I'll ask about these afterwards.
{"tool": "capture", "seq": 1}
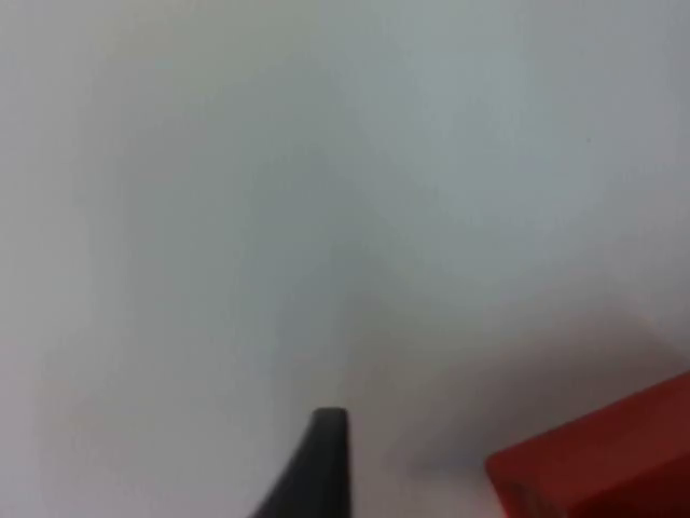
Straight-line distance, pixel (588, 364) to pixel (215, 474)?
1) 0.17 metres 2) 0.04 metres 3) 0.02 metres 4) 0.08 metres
4
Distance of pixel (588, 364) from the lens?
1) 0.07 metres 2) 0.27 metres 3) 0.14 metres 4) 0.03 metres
3
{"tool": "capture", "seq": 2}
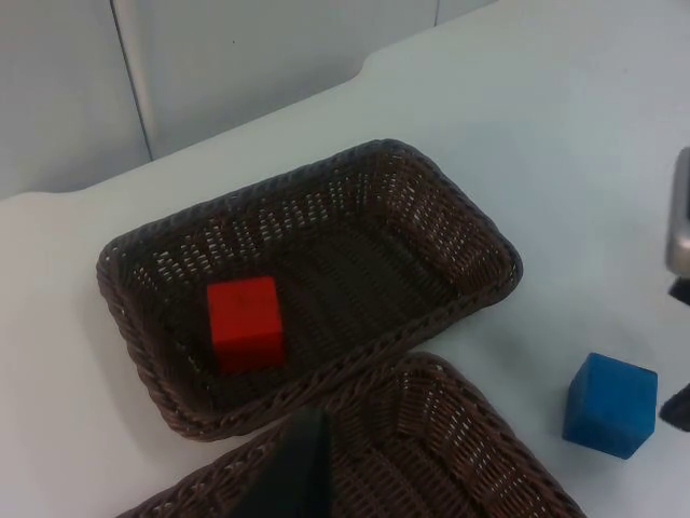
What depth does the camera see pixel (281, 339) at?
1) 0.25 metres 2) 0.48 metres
2
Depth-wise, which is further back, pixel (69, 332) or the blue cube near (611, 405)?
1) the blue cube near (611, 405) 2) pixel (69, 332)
2
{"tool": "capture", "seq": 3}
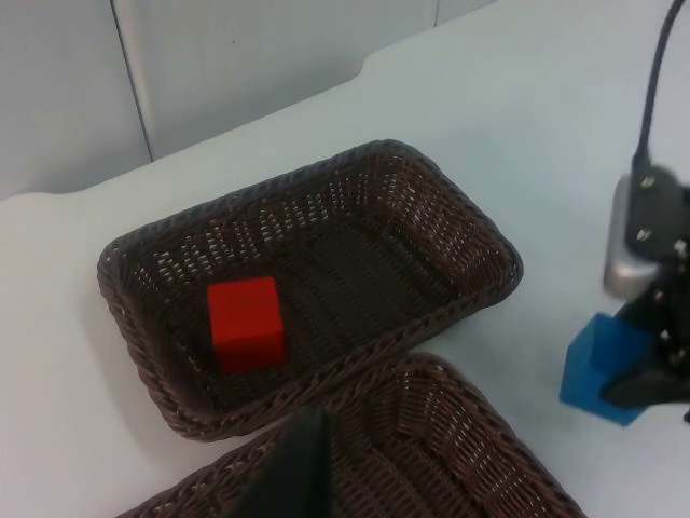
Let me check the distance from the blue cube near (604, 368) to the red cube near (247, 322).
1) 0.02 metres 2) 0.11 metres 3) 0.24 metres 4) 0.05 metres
3
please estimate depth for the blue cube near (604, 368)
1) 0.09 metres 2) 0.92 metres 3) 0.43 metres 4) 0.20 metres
3
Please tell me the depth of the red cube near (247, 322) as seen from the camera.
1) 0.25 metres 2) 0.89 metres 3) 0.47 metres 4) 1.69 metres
3
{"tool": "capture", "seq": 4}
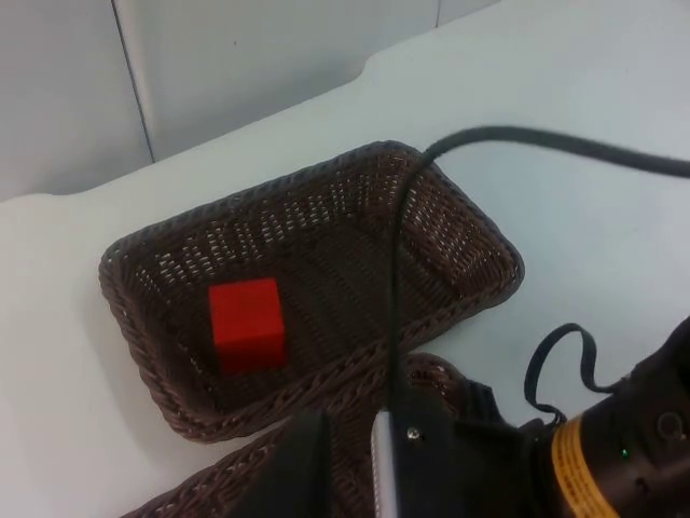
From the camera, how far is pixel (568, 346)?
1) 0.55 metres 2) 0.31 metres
1
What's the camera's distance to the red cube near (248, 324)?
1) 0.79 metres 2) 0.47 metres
2
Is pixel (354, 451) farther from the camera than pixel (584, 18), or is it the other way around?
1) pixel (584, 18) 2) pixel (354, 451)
1
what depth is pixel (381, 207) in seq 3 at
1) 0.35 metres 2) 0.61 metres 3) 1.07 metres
2
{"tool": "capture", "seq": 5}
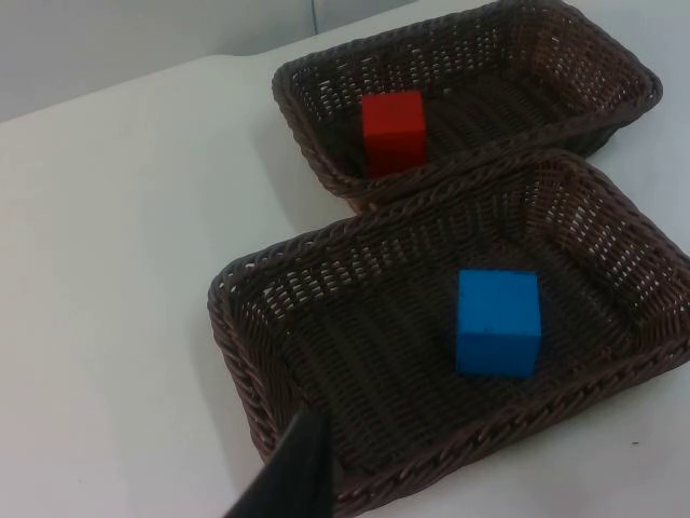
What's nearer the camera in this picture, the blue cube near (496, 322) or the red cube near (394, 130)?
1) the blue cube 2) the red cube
1
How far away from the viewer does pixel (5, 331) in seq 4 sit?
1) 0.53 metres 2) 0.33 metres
1
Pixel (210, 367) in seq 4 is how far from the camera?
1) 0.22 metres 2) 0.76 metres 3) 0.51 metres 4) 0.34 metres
3
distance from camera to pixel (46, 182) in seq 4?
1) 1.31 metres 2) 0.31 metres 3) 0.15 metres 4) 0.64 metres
4
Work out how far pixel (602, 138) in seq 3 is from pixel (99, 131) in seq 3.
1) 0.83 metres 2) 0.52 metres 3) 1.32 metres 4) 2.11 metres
2
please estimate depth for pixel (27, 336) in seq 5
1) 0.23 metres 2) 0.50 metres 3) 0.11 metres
2
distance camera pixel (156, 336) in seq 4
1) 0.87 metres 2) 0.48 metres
2
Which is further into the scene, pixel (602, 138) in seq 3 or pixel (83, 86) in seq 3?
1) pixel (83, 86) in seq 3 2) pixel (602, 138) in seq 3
2
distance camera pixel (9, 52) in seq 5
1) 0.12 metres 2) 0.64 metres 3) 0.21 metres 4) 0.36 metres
2
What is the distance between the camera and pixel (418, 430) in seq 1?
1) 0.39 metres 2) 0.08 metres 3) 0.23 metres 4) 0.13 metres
4
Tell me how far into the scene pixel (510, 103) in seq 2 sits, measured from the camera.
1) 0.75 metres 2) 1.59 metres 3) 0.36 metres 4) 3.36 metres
1
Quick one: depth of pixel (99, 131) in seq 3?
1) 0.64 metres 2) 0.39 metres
1
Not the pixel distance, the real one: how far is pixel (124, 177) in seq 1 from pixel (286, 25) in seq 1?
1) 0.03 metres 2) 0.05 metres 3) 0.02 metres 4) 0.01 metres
2
